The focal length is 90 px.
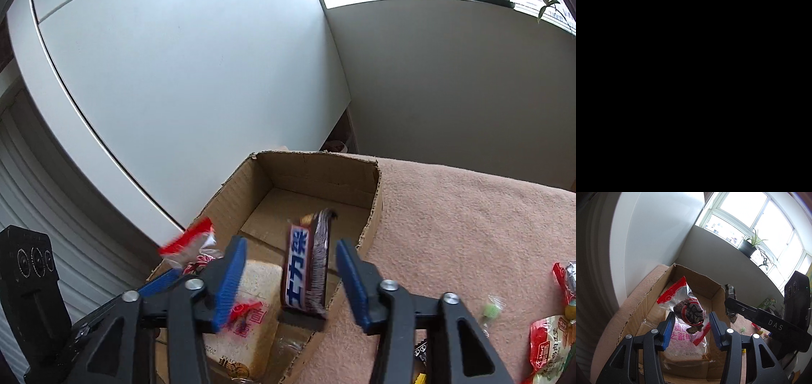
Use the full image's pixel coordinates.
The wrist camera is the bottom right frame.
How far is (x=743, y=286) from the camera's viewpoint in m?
0.798

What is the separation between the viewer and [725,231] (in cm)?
113.5

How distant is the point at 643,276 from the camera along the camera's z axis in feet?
0.809

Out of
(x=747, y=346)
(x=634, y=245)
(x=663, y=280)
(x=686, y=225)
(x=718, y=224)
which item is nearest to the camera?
(x=747, y=346)

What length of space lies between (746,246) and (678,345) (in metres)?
0.808

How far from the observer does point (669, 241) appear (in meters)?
0.323

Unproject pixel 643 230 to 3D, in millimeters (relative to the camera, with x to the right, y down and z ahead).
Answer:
(-93, -115, 128)

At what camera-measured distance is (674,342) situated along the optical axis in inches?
4.42

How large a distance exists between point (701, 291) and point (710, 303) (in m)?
0.046

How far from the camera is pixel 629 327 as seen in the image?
0.314 ft

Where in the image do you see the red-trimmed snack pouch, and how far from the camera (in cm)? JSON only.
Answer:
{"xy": [688, 308], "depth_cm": 10.4}

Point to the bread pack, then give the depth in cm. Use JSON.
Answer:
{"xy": [685, 345], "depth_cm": 11.4}

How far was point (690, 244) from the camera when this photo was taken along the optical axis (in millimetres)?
648

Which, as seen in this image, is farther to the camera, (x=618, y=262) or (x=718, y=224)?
(x=718, y=224)

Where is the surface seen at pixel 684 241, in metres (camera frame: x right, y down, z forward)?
(-0.061, -0.361, 0.607)

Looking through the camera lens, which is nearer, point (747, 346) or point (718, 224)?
point (747, 346)

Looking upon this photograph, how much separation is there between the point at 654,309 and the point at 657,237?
187mm

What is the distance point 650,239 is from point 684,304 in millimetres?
181

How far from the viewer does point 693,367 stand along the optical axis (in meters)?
0.121
